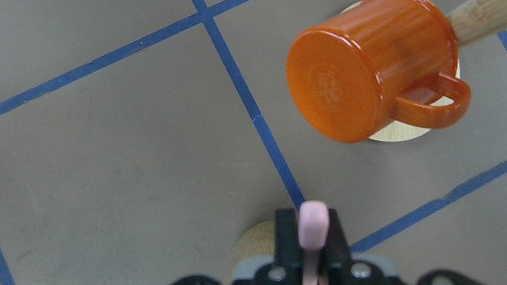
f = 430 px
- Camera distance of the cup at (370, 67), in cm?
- 20.6 cm
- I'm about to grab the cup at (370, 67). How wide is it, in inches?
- 2.6 in
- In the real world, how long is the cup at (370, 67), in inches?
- 3.7 in
